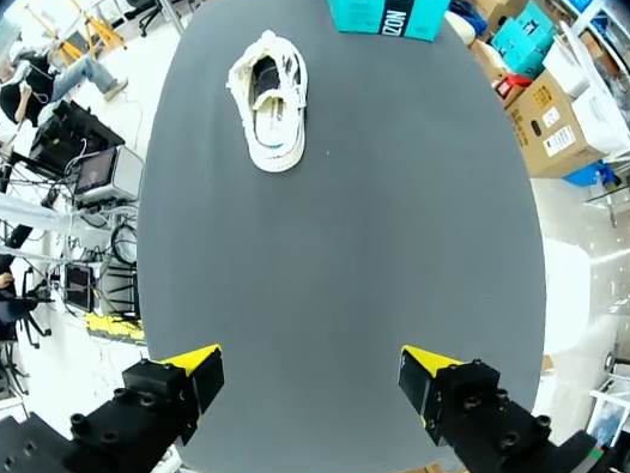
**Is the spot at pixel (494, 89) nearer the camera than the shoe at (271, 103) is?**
No.

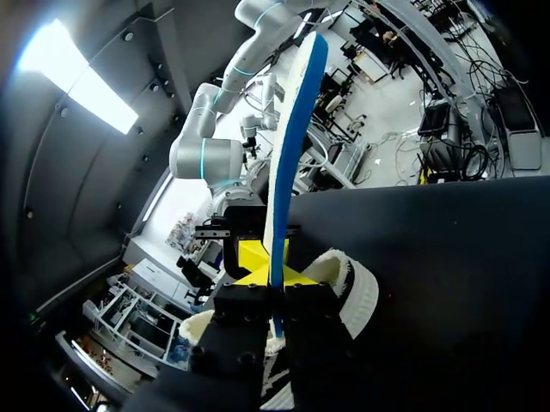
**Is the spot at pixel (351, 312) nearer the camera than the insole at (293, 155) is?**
No.

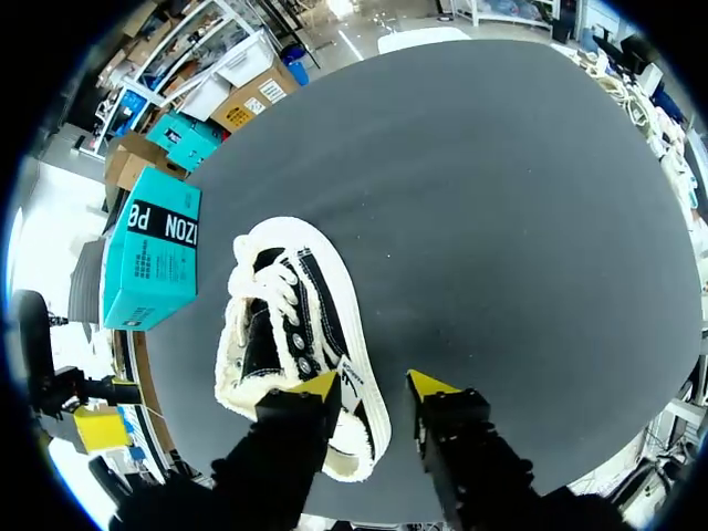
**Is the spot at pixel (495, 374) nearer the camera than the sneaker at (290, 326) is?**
No.

